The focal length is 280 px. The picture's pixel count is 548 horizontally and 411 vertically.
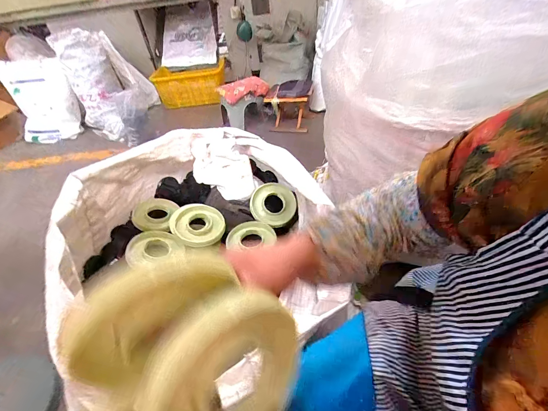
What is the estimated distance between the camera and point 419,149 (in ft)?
1.98

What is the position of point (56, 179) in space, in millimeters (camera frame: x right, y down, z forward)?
(-1493, -179, 1944)

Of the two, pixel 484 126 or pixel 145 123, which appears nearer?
pixel 484 126

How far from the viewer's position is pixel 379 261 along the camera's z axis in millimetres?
360

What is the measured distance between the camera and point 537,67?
1.485ft

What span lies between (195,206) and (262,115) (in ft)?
6.18

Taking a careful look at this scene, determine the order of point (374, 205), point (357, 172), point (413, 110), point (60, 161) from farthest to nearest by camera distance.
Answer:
1. point (60, 161)
2. point (357, 172)
3. point (413, 110)
4. point (374, 205)

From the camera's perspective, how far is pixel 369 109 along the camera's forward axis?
24.52 inches

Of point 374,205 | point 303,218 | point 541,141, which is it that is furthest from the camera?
point 303,218

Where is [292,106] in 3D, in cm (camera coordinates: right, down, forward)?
(14.9, -81.7, 234.9)

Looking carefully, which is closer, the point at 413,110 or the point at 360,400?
the point at 360,400

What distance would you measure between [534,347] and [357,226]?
0.19 m

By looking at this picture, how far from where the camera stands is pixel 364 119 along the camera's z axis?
0.67 m

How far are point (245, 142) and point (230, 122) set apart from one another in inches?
71.80

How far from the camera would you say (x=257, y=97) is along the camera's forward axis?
7.848 ft

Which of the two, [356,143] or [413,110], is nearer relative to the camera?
[413,110]

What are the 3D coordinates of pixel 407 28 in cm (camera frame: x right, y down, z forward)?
(24.2, -32.1, 51.5)

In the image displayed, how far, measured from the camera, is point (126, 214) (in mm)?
787

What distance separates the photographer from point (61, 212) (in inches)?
20.50

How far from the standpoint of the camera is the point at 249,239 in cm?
75.9

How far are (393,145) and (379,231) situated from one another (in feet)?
1.16

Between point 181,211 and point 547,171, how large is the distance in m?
0.76

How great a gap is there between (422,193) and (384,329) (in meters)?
0.23
